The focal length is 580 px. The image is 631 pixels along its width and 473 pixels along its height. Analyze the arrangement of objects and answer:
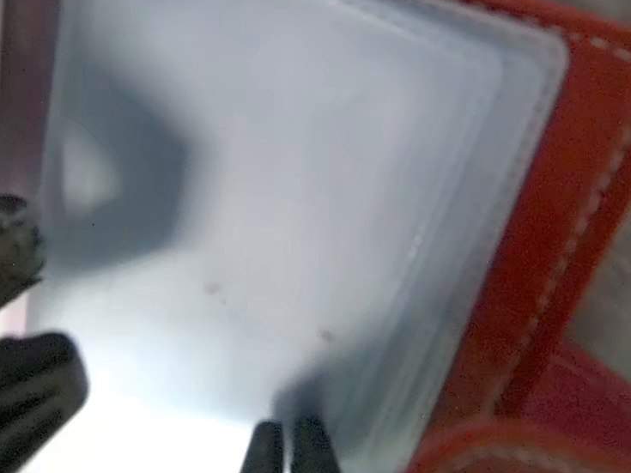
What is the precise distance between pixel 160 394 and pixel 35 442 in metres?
0.025

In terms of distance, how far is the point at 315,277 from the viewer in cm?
8.7

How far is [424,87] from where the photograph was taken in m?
0.072

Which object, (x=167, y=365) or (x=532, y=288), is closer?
(x=532, y=288)

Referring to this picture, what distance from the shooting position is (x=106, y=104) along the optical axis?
0.082 metres

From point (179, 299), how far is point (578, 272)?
58 millimetres

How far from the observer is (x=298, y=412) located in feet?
0.325

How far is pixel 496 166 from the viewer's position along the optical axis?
0.247 ft

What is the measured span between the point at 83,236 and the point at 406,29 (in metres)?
0.060

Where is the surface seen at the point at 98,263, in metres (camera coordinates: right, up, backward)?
(-0.036, -0.004, -0.096)

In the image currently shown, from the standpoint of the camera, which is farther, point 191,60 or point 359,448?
point 359,448

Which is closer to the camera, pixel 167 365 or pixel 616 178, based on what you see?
pixel 616 178

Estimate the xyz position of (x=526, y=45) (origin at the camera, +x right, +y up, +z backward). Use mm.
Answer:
(25, 22, -69)

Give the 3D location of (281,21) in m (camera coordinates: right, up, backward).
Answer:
(-0.004, 0.026, -0.072)

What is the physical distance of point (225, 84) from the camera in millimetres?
77

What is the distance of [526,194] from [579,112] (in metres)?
0.011

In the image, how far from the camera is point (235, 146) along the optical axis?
8.0 centimetres

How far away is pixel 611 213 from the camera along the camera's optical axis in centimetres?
7.6

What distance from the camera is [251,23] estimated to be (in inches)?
2.86

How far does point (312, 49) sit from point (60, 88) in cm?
4.0
